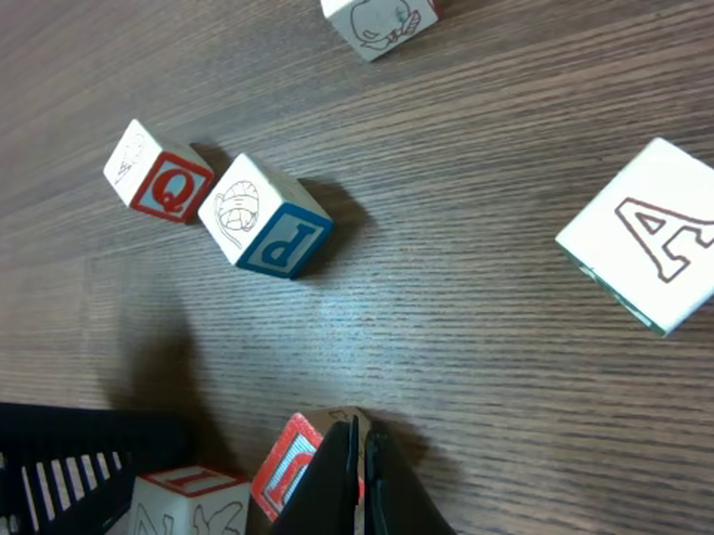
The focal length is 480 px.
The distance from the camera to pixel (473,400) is 142 mm.
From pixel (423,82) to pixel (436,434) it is 119 mm.
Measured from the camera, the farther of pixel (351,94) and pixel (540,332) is pixel (351,94).
